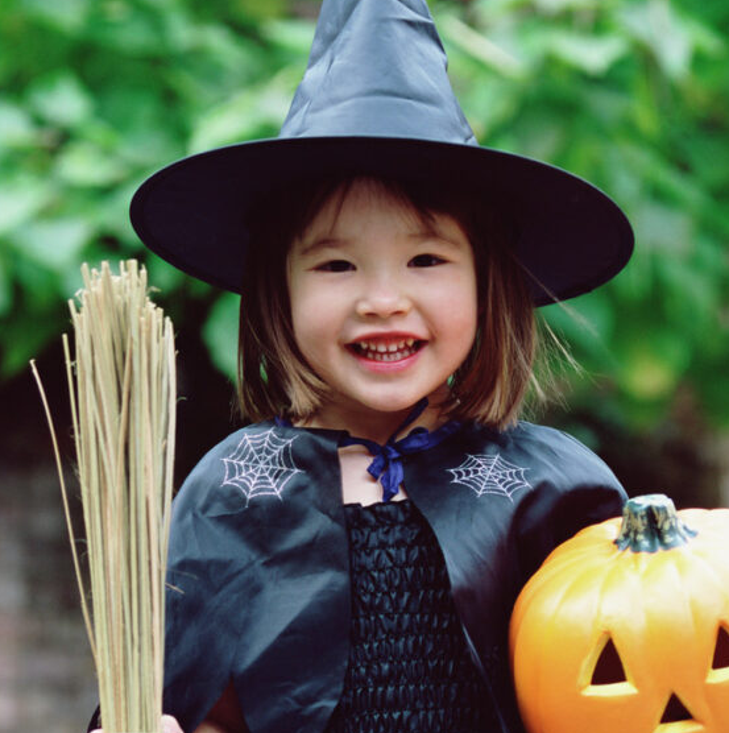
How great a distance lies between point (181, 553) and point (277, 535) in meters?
0.12

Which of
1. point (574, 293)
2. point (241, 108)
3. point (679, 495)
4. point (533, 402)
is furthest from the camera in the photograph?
point (679, 495)

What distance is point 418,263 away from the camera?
213 cm

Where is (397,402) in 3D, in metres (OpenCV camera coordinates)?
(0.04, 0.04, 2.12)

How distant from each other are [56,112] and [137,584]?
2.98 m

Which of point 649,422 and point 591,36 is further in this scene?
point 649,422

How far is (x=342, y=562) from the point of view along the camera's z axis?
6.84 ft

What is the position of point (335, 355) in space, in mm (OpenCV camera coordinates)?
(-35, -13, 2123)

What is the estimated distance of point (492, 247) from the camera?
7.29ft

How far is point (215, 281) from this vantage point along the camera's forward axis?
7.67ft

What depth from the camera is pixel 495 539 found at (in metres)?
2.11

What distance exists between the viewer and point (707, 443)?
951 centimetres

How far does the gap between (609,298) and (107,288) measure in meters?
2.81

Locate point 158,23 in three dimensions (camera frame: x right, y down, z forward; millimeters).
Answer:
(-570, -953, 5004)

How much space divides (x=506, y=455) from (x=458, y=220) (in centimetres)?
30

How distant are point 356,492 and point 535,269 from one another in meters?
0.41

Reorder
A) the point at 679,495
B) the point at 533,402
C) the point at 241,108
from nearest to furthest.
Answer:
1. the point at 533,402
2. the point at 241,108
3. the point at 679,495

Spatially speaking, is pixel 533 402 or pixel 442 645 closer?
pixel 442 645

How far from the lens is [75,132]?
479 cm

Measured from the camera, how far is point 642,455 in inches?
348

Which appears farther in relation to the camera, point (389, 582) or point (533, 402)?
point (533, 402)

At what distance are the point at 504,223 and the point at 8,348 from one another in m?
2.84

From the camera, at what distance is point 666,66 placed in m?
4.32
